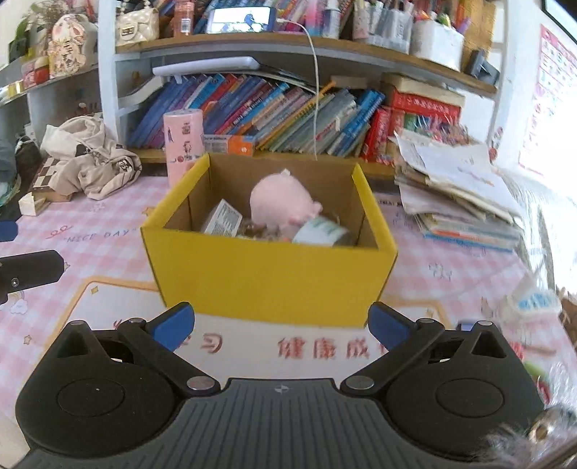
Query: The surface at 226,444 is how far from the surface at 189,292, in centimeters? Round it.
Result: About 26 cm apart.
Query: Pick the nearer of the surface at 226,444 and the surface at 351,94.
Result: That would be the surface at 226,444.
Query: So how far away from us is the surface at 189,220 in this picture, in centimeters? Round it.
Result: Depth: 35 cm.
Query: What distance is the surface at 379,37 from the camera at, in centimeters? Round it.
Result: It's about 41 cm away.
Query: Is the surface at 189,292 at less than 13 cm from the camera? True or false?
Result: False
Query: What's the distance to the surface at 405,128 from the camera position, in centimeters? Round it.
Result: I'd say 63 cm.
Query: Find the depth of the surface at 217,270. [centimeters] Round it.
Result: 25 cm or so.
